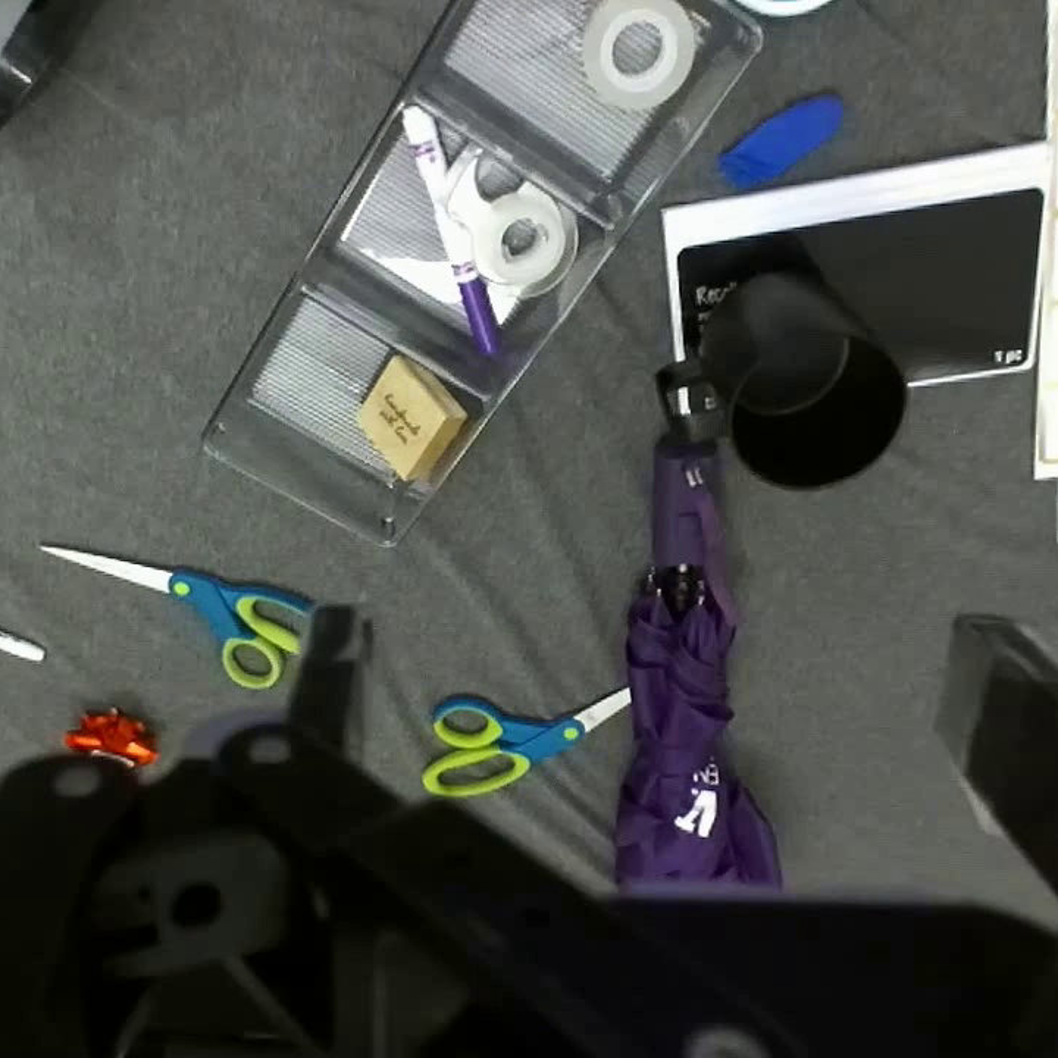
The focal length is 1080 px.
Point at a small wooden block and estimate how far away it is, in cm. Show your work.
Location: (412, 416)
Edge pixels: (369, 391), (448, 448)
Span in the image = √((448 − 369)² + (448 − 391)²) = 97 px
Actual span ≈ 5.6 cm
Depth = focal length × actual span ÷ span in the image = 1080 × 5.6 ÷ 97 = 62.4 cm
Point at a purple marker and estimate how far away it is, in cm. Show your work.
Location: (418, 127)
Edge pixels: (413, 106), (495, 356)
Span in the image = √((495 − 413)² + (356 − 106)²) = 263 px
Actual span ≈ 14.0 cm
Depth = focal length × actual span ÷ span in the image = 1080 × 14.0 ÷ 263 = 57.5 cm
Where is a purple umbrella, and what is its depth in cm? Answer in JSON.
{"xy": [692, 825], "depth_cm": 73.8}
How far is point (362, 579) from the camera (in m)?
0.718
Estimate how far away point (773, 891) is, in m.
0.739
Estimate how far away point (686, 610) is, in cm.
68.3
